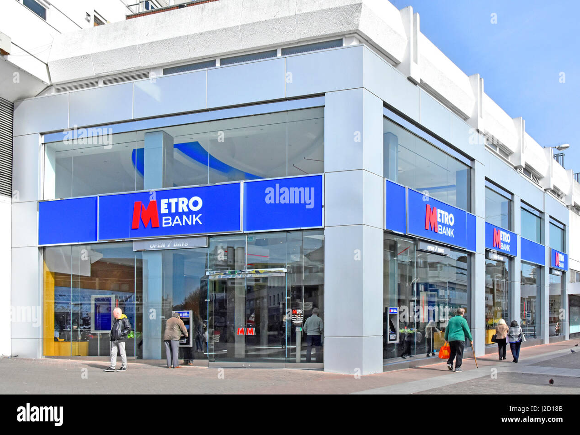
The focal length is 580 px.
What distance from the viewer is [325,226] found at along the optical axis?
14688mm

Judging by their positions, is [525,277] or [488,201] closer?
[488,201]

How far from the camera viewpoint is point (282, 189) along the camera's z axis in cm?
1526

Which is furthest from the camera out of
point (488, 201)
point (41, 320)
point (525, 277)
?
point (525, 277)

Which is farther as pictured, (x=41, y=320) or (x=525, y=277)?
(x=525, y=277)

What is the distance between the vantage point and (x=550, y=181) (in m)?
31.7

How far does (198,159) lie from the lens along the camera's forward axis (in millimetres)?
16561

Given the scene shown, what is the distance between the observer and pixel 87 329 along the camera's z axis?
17638mm

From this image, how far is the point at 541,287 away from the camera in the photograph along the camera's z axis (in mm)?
30209

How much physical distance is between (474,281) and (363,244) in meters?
8.42

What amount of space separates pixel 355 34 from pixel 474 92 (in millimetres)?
8420

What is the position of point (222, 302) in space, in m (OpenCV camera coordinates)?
(-1.81, 2.30, 15.59)

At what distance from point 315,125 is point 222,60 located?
3601 millimetres

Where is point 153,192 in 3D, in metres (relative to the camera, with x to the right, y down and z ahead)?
(-3.95, -0.72, 16.75)

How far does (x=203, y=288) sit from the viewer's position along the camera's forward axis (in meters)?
15.9

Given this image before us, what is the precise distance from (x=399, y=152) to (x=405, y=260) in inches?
124

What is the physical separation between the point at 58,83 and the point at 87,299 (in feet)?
23.1

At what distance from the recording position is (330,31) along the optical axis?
15.3m

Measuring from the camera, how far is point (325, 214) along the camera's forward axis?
14735mm

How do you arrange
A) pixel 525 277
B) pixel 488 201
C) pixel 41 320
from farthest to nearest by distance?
pixel 525 277, pixel 488 201, pixel 41 320

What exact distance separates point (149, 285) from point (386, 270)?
675 centimetres

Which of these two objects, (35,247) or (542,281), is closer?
(35,247)

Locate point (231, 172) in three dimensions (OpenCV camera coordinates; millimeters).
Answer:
(-1628, -1243, 16062)
